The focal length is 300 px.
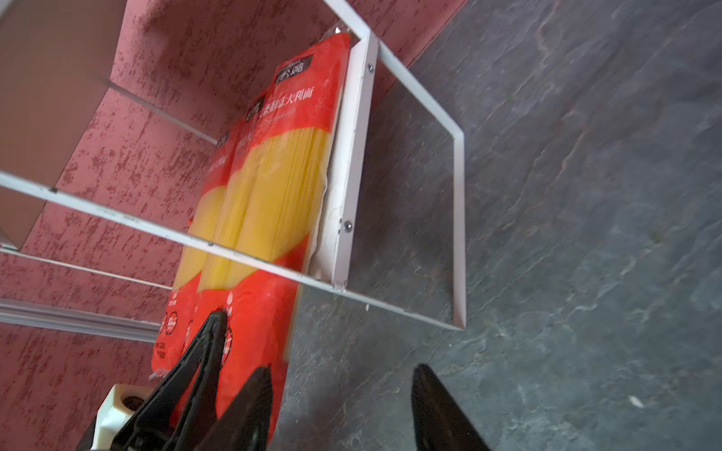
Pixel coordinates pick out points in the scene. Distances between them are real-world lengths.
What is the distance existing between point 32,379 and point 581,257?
3.255 ft

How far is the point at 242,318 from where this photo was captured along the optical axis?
180 mm

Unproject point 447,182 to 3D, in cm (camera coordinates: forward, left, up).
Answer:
(34.8, -9.7, 4.7)

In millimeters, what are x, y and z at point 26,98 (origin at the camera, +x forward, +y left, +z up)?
(138, 173, 62)

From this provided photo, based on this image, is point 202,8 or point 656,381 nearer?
point 656,381

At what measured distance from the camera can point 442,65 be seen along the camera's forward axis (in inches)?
16.47

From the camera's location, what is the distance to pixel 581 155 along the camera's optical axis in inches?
10.34

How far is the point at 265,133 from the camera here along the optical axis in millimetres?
250

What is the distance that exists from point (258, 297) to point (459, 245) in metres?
0.21

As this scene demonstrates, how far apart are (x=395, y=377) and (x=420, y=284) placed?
9.1 cm

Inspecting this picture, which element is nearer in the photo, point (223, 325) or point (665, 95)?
point (223, 325)

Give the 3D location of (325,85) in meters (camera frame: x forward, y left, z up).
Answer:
(0.234, 0.029, 0.105)

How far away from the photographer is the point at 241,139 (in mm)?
313

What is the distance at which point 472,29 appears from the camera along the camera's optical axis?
0.40 meters

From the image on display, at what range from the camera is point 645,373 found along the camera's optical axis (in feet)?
0.66

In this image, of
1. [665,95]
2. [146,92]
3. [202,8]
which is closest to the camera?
[665,95]

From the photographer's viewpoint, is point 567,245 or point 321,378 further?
point 321,378

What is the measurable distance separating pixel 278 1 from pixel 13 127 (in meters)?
0.35

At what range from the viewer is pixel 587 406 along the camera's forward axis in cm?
21.4

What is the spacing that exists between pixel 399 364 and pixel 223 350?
0.20 metres

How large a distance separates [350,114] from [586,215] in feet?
0.65

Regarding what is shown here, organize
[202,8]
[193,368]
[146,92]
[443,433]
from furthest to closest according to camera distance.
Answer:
[146,92]
[202,8]
[193,368]
[443,433]

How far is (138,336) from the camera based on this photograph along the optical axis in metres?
0.78
